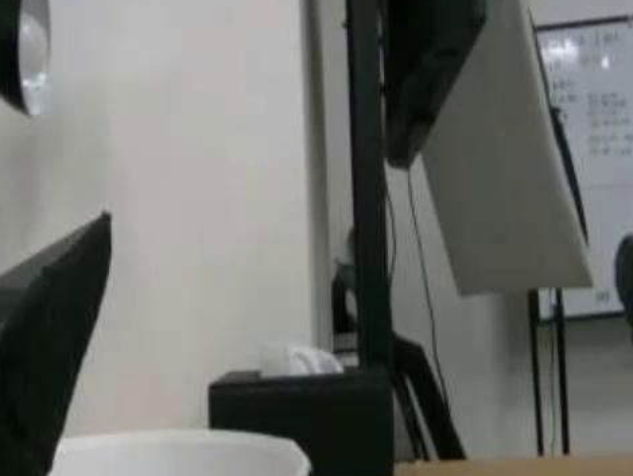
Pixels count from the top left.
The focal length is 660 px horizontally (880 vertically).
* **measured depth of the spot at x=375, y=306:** 3.2 ft
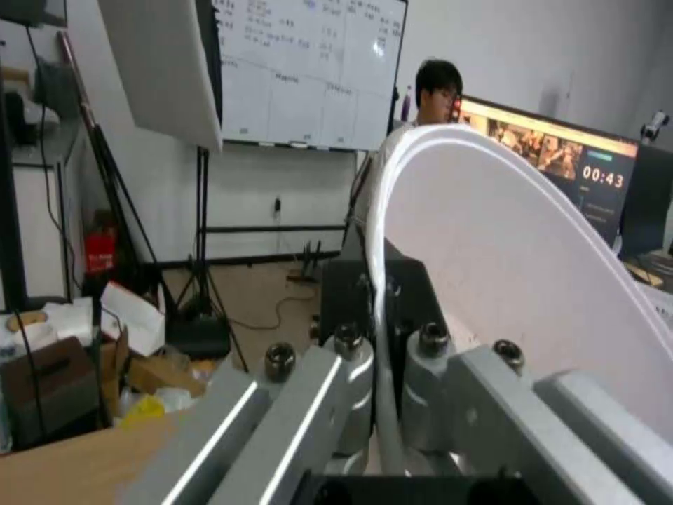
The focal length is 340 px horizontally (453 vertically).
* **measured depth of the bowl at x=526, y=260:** 0.8 ft
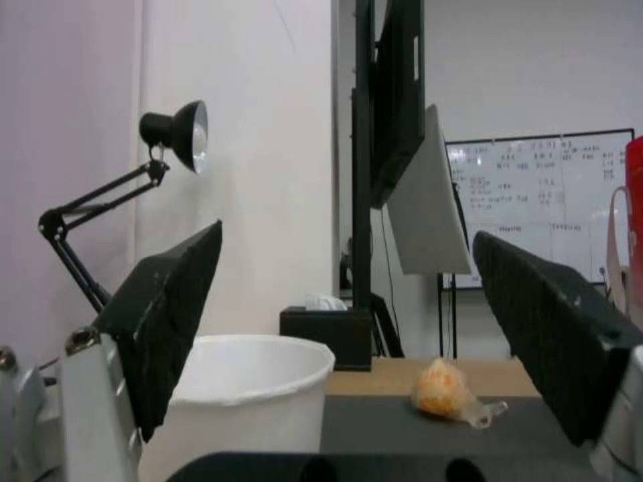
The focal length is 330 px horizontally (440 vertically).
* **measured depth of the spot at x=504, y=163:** 8.7 ft
